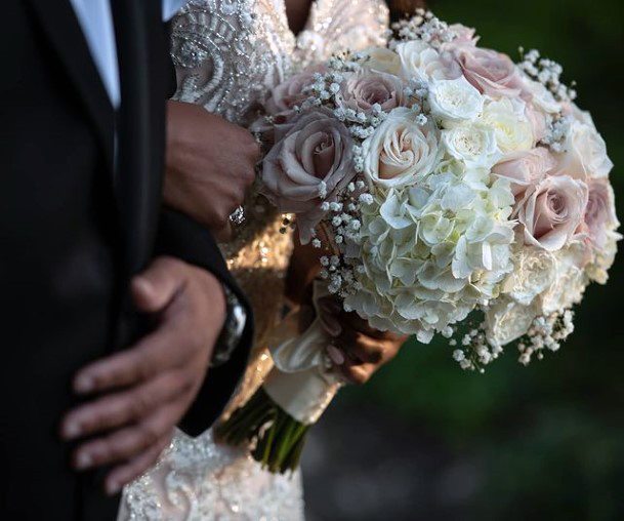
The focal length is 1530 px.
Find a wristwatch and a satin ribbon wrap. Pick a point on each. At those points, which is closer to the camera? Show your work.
Wristwatch: pixel (230, 329), depth ≈ 102.7 cm
Satin ribbon wrap: pixel (301, 366), depth ≈ 135.8 cm
Compare the depths: 102.7 < 135.8
Closer: wristwatch
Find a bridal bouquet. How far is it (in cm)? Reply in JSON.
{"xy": [429, 208], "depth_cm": 113.2}
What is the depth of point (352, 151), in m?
1.165
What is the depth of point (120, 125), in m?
0.939
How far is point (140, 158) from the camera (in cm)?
94.0
